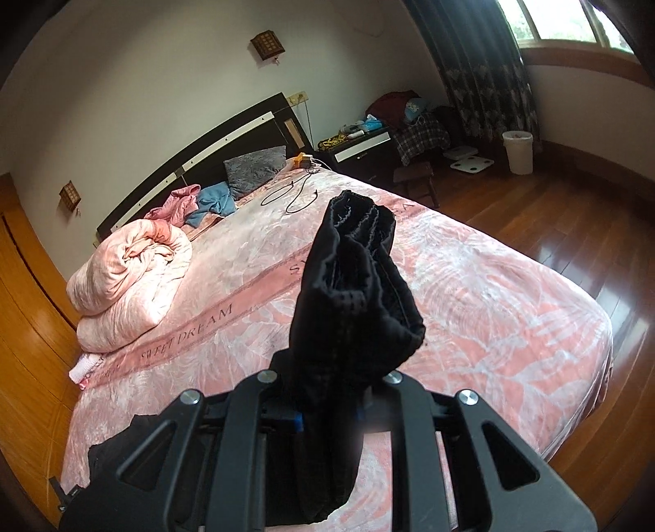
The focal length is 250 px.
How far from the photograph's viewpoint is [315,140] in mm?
1804

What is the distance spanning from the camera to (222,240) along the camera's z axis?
107.5cm

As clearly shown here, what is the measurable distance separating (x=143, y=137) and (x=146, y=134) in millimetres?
39

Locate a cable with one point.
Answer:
[299, 192]

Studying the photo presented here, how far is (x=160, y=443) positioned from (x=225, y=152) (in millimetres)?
1939

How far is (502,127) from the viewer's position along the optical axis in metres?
1.418

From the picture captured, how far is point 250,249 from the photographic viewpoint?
823mm

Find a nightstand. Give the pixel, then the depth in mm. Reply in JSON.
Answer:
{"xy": [360, 147], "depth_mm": 1593}

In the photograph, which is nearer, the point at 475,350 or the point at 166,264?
the point at 475,350

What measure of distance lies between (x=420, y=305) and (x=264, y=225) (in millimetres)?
741

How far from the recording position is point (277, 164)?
151.6cm

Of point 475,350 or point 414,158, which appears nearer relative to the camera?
point 475,350

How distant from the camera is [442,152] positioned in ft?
6.251

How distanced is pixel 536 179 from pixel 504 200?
0.423m

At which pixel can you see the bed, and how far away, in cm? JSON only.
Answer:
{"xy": [512, 327], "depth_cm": 25.7}

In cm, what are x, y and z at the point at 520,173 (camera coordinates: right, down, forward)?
(132.0, -65.6, 126.5)

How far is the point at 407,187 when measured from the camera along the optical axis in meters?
1.481

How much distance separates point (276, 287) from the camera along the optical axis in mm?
570

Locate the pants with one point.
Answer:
[352,295]

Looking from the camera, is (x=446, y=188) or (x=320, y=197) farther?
(x=446, y=188)

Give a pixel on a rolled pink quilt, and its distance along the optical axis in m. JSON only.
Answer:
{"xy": [127, 278], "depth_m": 0.706}

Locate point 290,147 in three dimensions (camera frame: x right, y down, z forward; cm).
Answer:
(-28.7, -90.3, 171.8)
